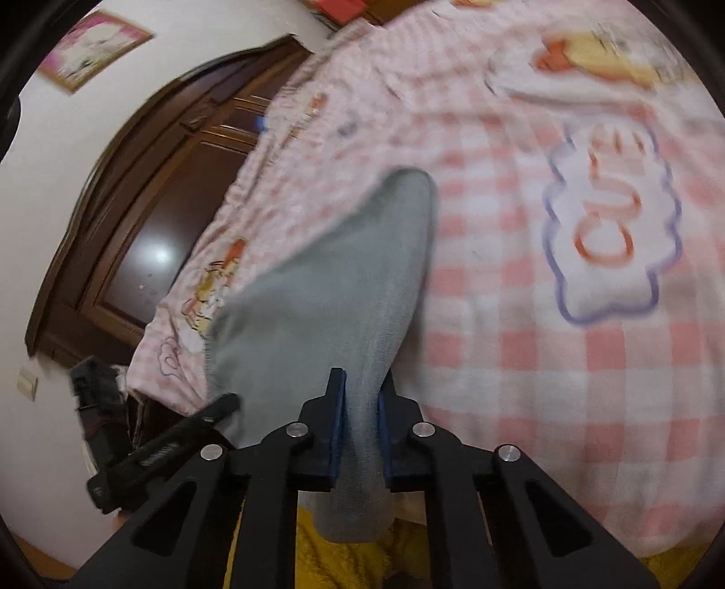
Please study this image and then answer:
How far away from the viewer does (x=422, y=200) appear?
154mm

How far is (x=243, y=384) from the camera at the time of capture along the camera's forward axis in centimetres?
21.8

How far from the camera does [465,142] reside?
166 mm

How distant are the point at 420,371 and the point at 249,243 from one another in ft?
1.353

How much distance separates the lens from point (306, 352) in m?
0.170

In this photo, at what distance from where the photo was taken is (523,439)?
7.8 centimetres

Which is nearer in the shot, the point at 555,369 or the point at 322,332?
the point at 555,369

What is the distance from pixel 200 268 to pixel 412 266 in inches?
22.58

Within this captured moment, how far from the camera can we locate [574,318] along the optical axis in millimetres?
78

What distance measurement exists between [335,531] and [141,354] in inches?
20.23

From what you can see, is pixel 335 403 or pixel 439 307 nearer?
pixel 335 403

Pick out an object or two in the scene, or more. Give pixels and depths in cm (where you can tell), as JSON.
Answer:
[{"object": "yellow fleece", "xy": [344, 557]}, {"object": "dark wooden wardrobe", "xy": [150, 217], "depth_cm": 62.4}, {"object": "grey pants", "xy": [330, 308], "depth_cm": 16.6}]

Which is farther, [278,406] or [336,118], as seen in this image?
[336,118]

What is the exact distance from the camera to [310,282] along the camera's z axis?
0.190 meters

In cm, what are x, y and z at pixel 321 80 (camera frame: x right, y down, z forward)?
(-14.8, -79.1, 73.8)

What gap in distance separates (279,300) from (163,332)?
0.465 meters

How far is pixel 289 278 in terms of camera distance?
20.7 centimetres

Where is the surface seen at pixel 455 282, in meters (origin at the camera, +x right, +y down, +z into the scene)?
(0.042, -0.011, 0.123)
